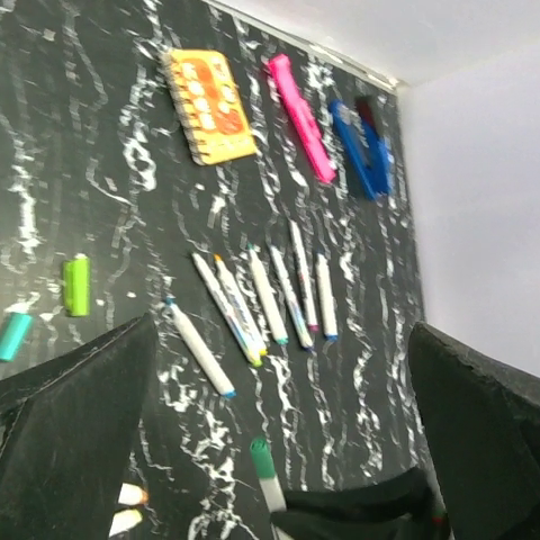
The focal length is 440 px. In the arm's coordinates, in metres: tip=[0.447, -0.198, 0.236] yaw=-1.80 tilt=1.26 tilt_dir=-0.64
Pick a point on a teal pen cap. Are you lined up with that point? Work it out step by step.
Teal pen cap: at (18, 325)
Going straight down, the gripper lands at: (23, 341)
Error right in the image ≈ -0.006 m
Error up in the image ≈ 0.010 m
Image right, in the arm's axes = (cos(yaw), sin(yaw)) = (cos(-1.80), sin(-1.80)) = (-0.227, -0.974)
Image up, in the arm's axes = (-sin(yaw), cos(yaw)) = (0.974, -0.227)
Move = error right × image right + error up × image up = -0.006 × (-0.227, -0.974) + 0.010 × (0.974, -0.227) = (0.011, 0.004) m
Target = tip + move = (0.447, -0.198) + (0.011, 0.004) = (0.458, -0.194) m
Distance to move = √(0.011² + 0.004²) = 0.012 m
Lined up (within 0.02 m)? 0.012 < 0.02, so yes
